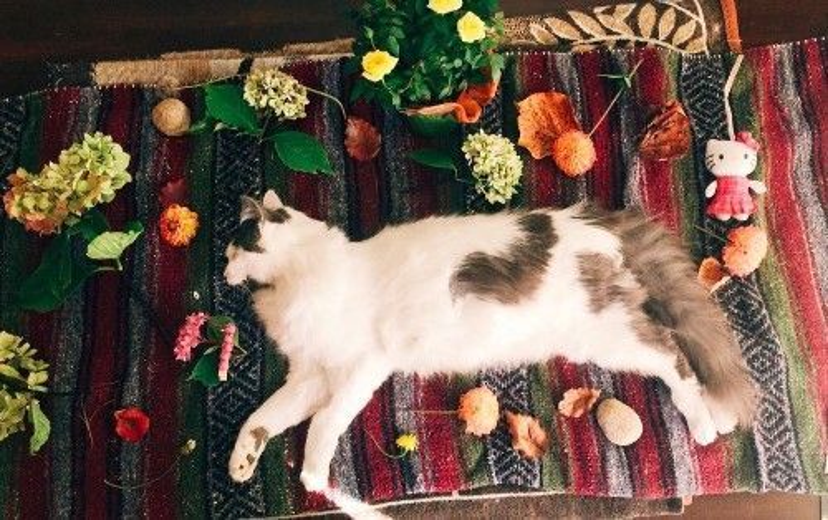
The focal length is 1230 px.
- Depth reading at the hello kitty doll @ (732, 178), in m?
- about 1.28 meters
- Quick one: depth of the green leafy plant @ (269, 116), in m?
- about 1.30 meters
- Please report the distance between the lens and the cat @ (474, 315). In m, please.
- about 1.18 meters
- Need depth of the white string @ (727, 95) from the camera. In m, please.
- about 1.33 meters
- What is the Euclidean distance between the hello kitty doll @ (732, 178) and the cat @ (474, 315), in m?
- about 0.32 meters
